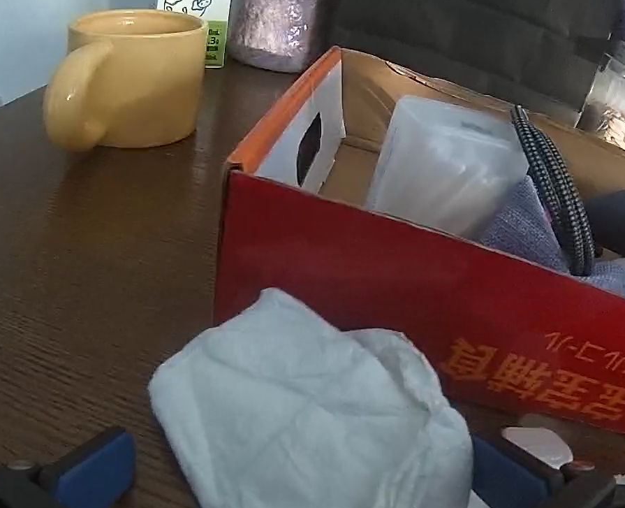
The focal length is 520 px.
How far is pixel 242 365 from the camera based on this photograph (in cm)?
14.0

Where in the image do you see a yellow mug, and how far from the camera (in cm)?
[128, 79], 28.8 cm

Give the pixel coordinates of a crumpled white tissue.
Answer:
[315, 442]

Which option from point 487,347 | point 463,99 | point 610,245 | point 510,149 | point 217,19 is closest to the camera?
point 487,347

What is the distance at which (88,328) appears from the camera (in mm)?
191

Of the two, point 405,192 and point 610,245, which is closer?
point 405,192

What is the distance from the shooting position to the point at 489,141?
0.713 ft

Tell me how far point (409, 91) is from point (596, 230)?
15.8 cm

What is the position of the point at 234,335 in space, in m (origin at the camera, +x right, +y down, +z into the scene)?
(-0.022, 0.023, 0.146)

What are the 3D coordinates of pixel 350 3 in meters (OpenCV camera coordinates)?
(0.037, -0.245, 0.468)

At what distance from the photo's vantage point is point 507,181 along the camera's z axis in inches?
8.61

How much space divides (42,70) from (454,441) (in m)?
0.817

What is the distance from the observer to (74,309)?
0.198 meters

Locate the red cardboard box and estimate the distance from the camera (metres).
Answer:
[444, 323], 0.173 metres

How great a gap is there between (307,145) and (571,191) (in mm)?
130

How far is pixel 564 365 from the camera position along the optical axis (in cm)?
17.2

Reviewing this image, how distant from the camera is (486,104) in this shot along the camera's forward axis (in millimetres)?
343

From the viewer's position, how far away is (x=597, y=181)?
35.2 centimetres

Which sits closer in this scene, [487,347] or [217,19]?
[487,347]

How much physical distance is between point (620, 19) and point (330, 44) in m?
0.286
